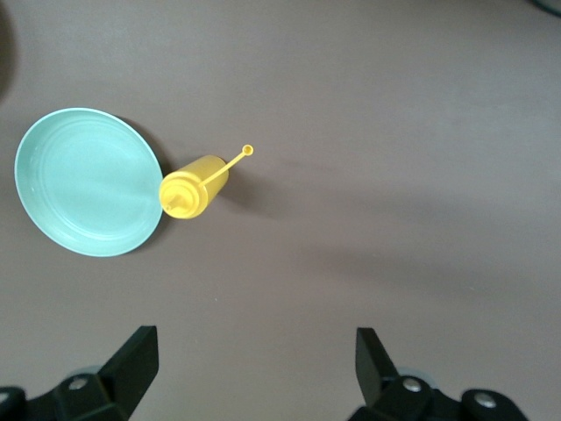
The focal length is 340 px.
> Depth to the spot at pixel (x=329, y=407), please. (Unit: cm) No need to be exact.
~56cm
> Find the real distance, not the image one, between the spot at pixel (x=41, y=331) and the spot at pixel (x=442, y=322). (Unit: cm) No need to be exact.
~63cm
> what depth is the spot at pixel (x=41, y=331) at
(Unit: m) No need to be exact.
~0.54m
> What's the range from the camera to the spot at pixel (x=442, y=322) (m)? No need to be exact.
~0.51m
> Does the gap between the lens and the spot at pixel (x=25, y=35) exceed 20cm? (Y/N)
Y
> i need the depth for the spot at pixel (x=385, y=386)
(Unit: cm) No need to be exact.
~11cm
